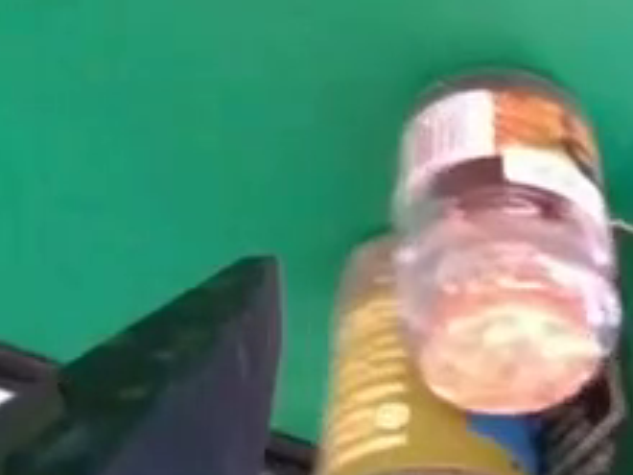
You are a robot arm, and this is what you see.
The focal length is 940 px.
the yellow-labelled dark container near (389,441) range from camera:
0.18 meters
estimated depth of the orange label near (548,128):
0.17 meters
camera range to the surface at (27,274):
0.26 meters
depth reading for the surface at (582,263):
0.15 meters
the surface at (502,162)-the surface at (87,136) closer to camera:
the surface at (502,162)
